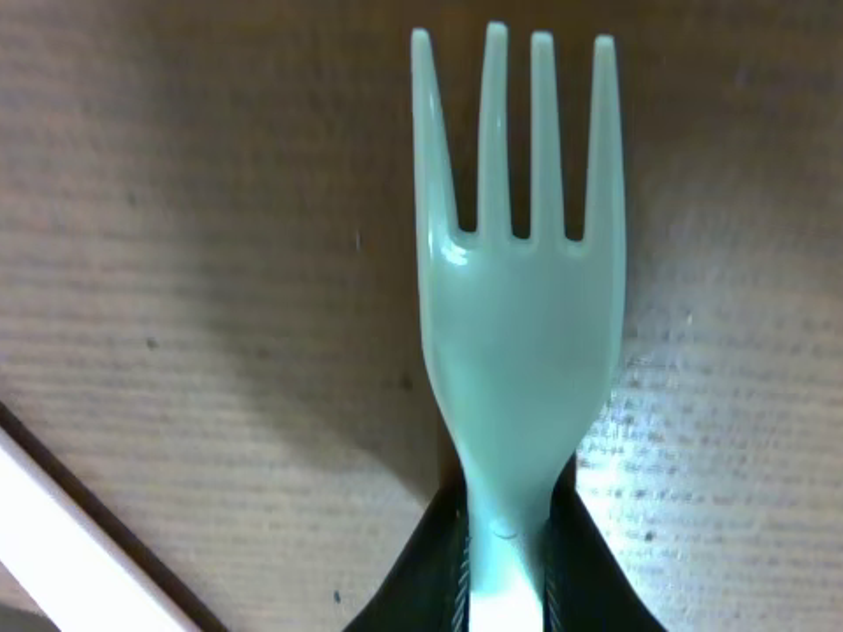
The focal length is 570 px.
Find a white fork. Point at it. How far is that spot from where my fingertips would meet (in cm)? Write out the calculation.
Where the fingertips would meet: pixel (496, 519), depth ≈ 9.5 cm
White fork: pixel (522, 297), depth ≈ 7.0 cm
Forward = object depth - fingertip depth = 7.0 - 9.5 = -2.5 cm
Right of the fingertips ≈ 0.3 cm
Down from the fingertips ≈ -3.6 cm
Distance = √(forward² + right² + down²) = √((-2.5)² + 0.3² + (-3.6)²) = 4.4 cm
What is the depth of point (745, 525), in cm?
9.7
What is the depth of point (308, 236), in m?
0.071
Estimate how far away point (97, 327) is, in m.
0.078
